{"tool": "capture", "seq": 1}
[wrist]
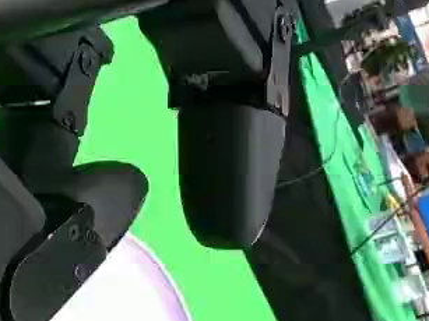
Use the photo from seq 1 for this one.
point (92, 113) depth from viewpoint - 48.0cm
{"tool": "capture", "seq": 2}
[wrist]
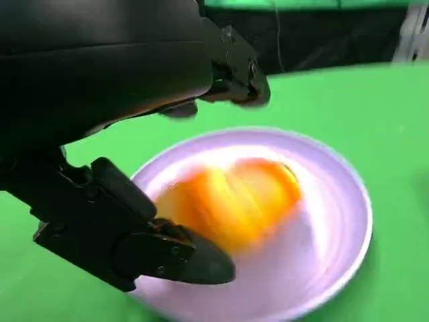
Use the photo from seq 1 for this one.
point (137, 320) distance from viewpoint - 41.5cm
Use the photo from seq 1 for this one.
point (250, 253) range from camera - 115.0cm
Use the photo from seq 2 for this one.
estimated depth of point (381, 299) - 15.2cm
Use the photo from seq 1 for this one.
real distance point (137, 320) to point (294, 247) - 73.9cm
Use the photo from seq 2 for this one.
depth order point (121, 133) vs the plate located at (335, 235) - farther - point (121, 133)
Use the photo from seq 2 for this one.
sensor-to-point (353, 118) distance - 32.4cm
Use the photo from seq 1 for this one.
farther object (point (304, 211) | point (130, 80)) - point (304, 211)
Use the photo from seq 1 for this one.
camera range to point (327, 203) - 107.8cm
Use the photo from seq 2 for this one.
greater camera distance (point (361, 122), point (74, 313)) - point (361, 122)
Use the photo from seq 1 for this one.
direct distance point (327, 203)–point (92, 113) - 69.2cm
